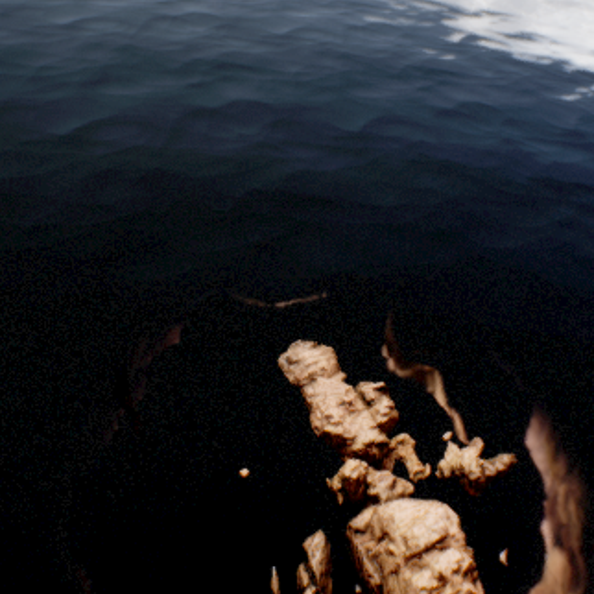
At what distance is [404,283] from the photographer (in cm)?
3026

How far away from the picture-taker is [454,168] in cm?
4011

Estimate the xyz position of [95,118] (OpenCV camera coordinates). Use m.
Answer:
(-13.37, -11.88, 37.98)

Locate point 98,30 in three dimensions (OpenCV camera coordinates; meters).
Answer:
(-17.38, -23.41, 49.37)

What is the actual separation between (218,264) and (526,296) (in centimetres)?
1606

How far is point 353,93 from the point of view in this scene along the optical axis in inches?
1866

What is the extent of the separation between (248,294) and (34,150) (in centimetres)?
1694

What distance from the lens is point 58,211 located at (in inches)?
1198

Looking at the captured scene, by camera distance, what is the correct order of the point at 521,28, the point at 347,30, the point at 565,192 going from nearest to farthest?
the point at 565,192 < the point at 347,30 < the point at 521,28

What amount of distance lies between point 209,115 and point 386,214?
15.3m

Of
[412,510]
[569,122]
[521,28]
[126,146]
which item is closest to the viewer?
[412,510]

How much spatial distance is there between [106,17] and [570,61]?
4900 cm

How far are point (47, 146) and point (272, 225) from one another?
14.8 metres

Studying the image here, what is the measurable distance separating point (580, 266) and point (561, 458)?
13965 millimetres

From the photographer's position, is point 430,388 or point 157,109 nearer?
point 430,388

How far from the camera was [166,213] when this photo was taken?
104 ft

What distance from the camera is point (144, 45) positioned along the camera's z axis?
48.4 metres

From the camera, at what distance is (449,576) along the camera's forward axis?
17.5 m

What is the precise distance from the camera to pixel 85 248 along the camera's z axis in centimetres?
2866

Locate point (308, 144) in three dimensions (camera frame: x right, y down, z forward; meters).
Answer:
(0.79, -10.62, 39.67)

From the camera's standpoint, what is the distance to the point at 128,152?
1398 inches

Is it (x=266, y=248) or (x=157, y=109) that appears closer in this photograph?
(x=266, y=248)

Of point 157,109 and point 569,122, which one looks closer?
point 157,109
